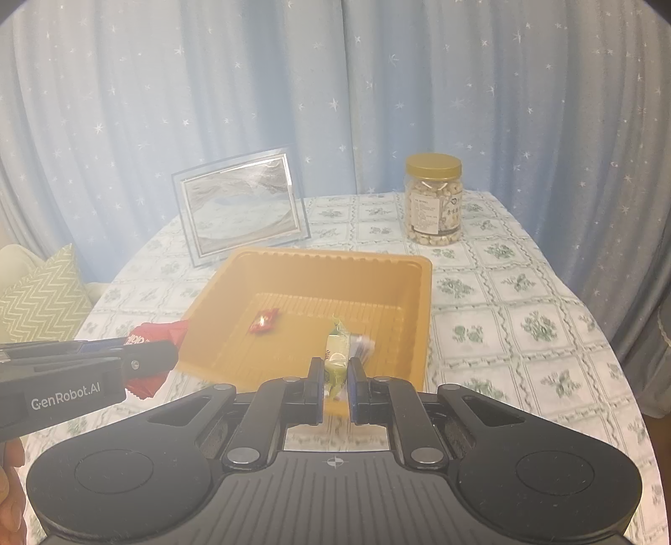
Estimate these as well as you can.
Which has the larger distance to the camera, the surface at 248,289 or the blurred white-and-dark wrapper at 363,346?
the surface at 248,289
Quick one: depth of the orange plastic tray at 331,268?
40.1cm
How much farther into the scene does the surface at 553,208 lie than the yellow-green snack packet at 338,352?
59.3cm
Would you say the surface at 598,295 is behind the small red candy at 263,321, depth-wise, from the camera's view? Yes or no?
yes
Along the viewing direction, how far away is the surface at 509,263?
44.3cm
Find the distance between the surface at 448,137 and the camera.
63.7cm
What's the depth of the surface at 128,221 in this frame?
82.3cm
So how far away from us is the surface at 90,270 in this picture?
96.4cm
